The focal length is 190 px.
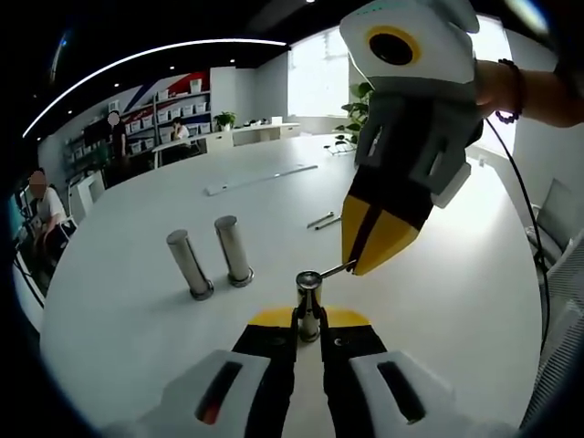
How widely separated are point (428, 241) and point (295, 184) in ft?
0.90

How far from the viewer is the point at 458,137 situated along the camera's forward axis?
7.4cm

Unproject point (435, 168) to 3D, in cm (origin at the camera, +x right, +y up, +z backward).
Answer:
(7.1, 3.0, -8.5)

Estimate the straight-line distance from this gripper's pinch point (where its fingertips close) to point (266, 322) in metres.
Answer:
0.04

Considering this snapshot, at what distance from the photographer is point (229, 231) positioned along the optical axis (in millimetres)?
143

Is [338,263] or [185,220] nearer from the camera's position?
[338,263]

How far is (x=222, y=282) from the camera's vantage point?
0.17 m

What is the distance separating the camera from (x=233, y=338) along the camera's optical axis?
0.12 meters

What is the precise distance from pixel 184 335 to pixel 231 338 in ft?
0.14

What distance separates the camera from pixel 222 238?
144 millimetres

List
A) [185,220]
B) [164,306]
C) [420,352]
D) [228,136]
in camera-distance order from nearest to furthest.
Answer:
[420,352]
[164,306]
[185,220]
[228,136]

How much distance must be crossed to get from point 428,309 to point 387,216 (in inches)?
4.42

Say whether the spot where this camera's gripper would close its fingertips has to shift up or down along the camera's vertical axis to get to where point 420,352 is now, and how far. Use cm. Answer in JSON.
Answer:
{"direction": "down", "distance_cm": 4.2}

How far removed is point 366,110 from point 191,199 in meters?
0.65

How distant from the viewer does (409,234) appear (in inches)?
3.73

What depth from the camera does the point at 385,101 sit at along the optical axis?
0.11m

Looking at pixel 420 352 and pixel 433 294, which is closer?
pixel 420 352

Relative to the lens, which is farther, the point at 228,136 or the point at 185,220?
the point at 228,136

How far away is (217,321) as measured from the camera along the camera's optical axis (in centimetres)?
13.5

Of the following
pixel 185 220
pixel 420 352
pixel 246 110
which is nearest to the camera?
pixel 420 352

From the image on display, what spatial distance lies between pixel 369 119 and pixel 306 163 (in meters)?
0.43

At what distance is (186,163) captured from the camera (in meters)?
0.66

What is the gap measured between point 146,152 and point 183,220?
5.00 meters

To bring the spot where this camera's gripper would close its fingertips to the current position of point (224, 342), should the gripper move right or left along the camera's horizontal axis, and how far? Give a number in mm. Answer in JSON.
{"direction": "left", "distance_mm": 65}

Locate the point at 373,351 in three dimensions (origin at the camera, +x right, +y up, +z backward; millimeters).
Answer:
(27, -51, -61)

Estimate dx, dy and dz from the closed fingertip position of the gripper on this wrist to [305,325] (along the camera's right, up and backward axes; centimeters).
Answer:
(-0.3, -1.0, -0.2)

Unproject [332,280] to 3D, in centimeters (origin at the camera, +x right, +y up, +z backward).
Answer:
(2.6, -5.6, -17.9)
